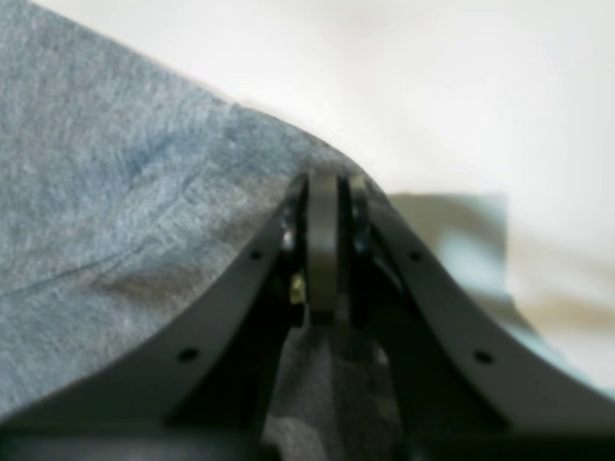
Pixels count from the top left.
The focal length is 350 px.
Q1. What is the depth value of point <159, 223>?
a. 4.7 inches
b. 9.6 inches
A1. a.

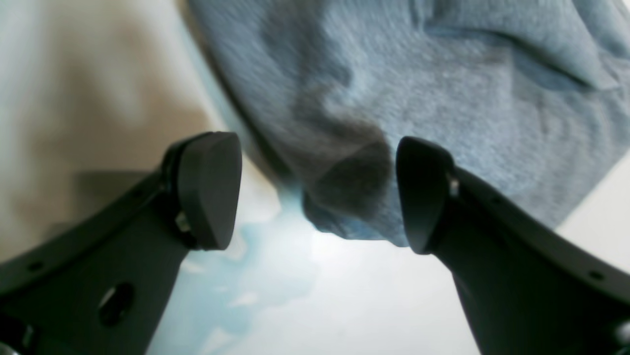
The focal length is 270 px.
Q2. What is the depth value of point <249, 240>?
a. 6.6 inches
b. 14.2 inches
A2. a.

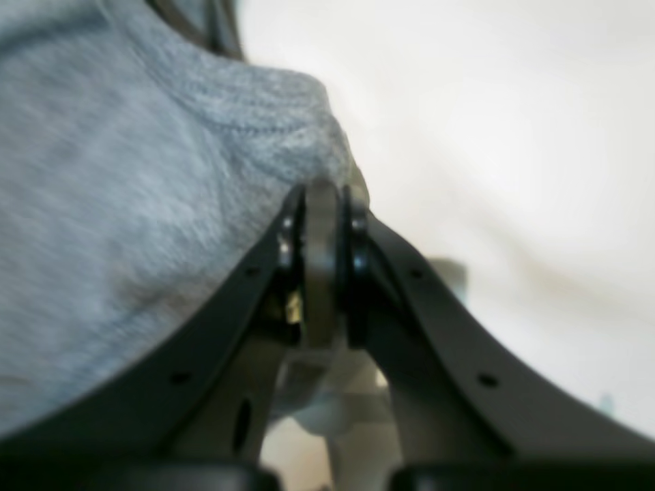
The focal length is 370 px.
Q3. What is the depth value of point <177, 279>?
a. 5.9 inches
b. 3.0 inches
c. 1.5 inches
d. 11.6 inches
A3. a.

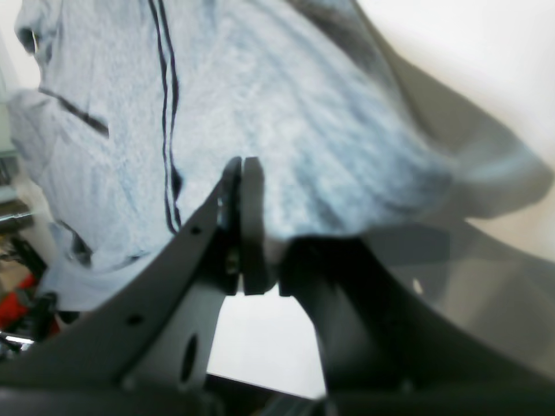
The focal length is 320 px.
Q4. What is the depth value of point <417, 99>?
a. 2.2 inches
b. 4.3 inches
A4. b.

